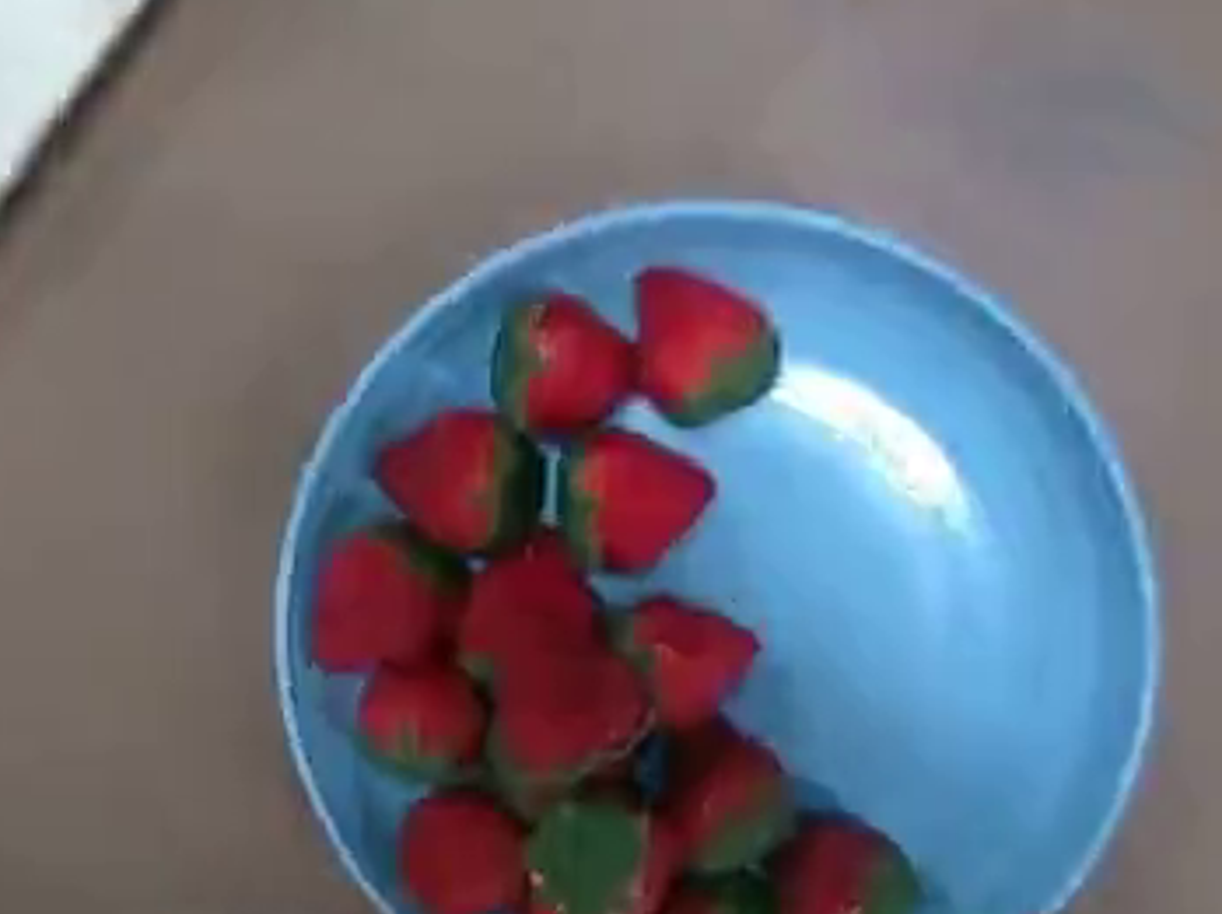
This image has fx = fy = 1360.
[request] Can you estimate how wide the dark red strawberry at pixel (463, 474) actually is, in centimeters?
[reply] My estimate is 3 cm.
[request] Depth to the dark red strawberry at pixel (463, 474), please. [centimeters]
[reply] Close to 29 cm.
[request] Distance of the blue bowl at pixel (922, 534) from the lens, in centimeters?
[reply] 32 cm or so.
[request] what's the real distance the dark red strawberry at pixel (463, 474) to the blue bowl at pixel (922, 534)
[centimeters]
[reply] Straight line: 11 cm.
